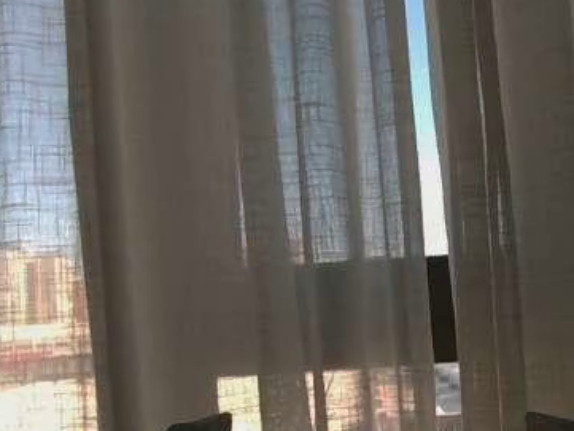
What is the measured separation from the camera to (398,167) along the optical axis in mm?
691

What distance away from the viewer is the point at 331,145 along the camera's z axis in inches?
27.40

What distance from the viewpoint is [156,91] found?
2.371ft

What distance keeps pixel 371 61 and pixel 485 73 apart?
4.93 inches

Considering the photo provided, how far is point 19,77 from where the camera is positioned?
0.74m

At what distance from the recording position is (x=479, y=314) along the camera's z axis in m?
0.65

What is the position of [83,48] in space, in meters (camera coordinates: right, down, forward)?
(-0.223, -0.182, 0.738)

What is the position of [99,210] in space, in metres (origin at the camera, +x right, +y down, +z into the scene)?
(-0.205, -0.004, 0.716)

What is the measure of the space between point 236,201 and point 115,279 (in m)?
0.16

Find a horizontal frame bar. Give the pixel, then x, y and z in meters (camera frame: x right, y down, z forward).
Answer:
[371,307], at (0.092, 0.100, 0.674)

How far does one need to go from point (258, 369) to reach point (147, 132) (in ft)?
0.94

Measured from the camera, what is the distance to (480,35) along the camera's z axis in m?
0.68

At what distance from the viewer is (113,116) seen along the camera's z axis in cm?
71.9

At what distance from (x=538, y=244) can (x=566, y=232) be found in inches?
1.23

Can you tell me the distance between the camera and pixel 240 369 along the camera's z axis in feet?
2.24
